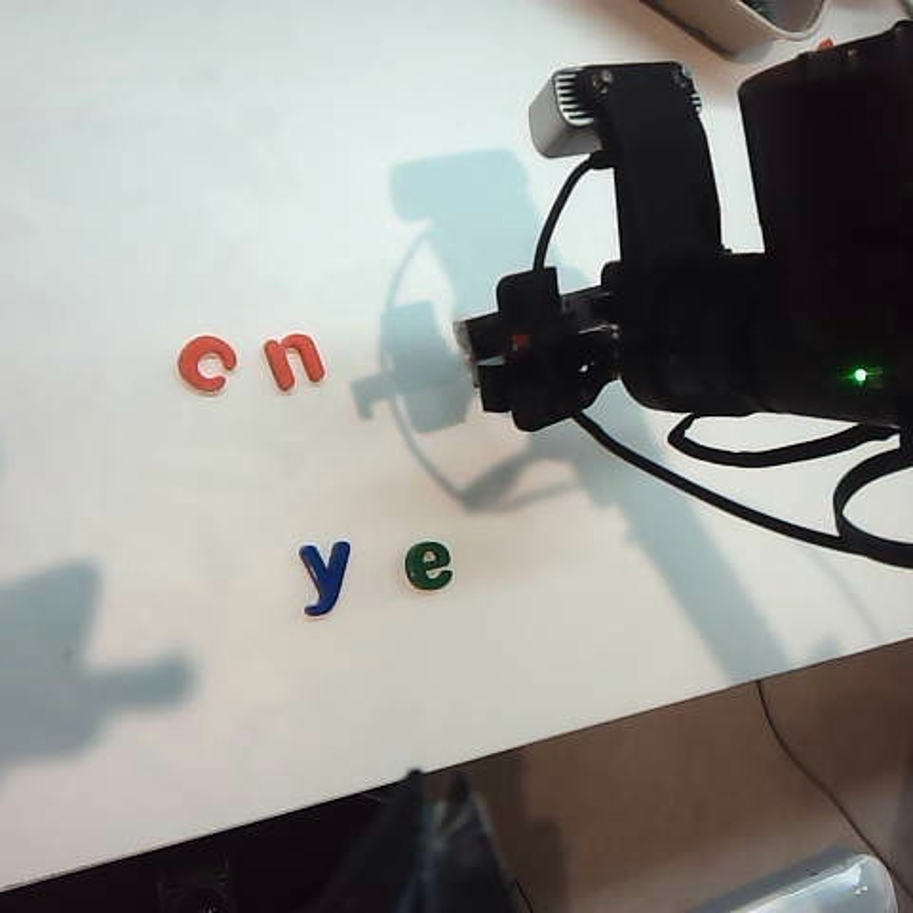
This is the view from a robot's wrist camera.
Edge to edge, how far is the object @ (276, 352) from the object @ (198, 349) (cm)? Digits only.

1.4

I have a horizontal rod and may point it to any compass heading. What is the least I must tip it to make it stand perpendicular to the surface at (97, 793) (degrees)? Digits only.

90

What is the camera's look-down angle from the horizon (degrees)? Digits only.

65

